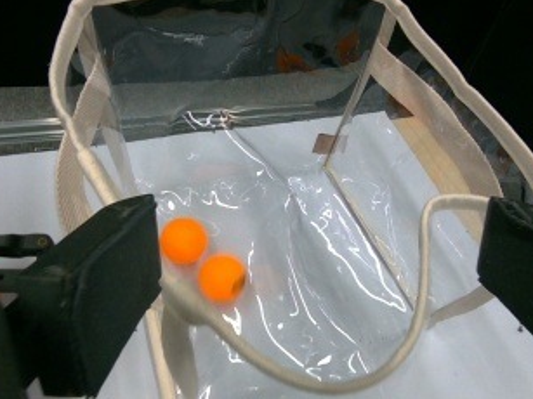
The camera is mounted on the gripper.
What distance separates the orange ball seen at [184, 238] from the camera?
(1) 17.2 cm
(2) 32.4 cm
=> (2)
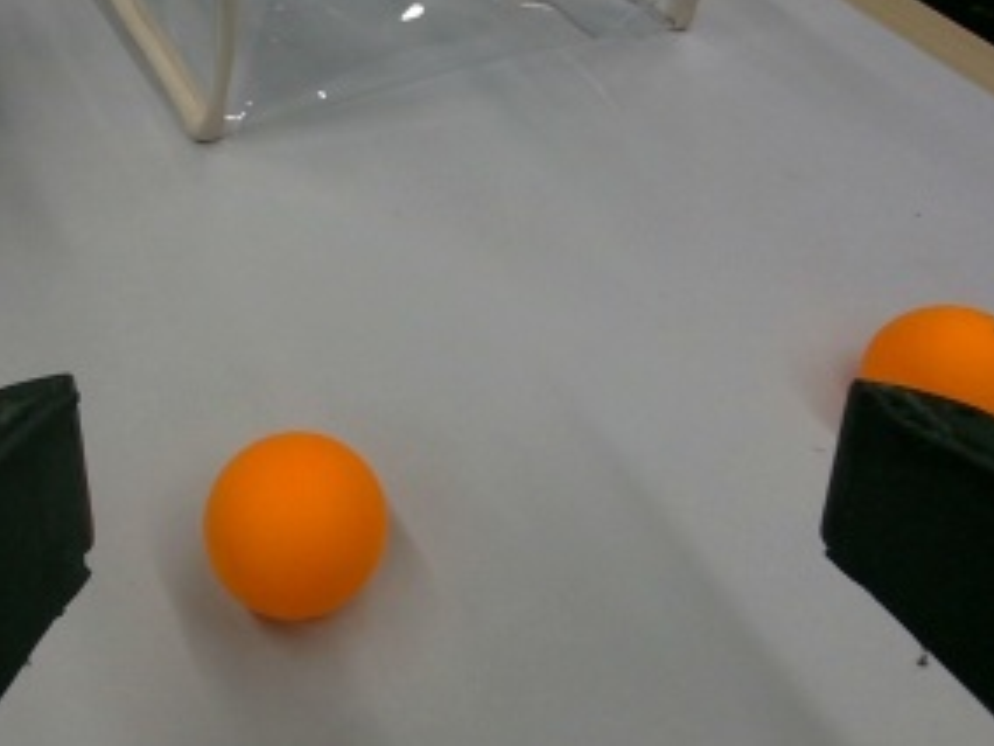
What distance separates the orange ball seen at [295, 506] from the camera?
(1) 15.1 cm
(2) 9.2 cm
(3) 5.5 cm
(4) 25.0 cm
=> (1)
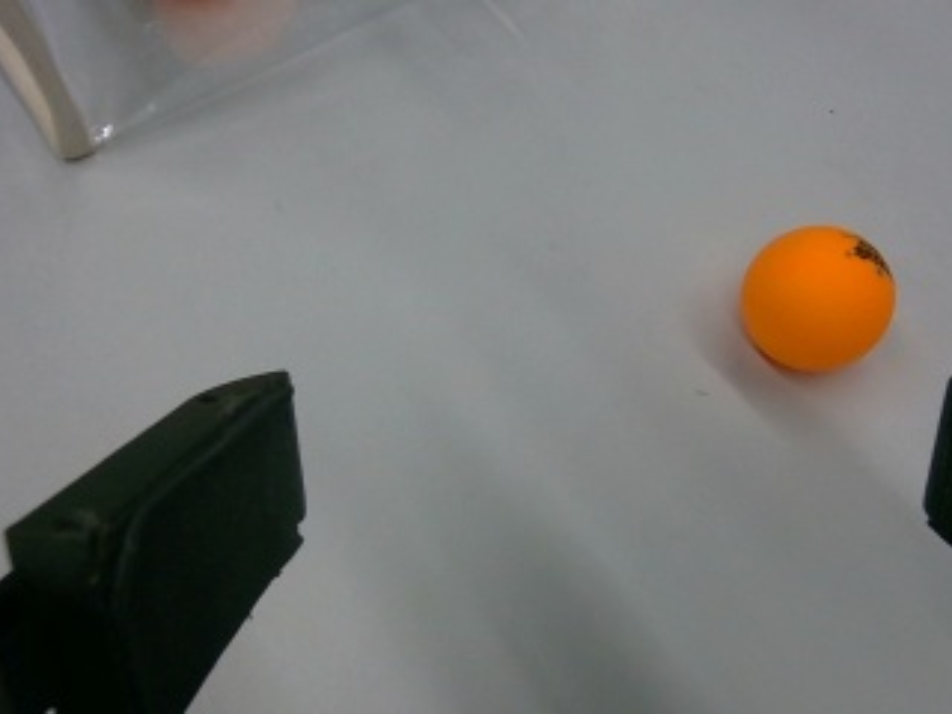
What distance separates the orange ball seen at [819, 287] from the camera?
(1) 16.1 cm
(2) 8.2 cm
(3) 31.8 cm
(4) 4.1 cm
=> (1)
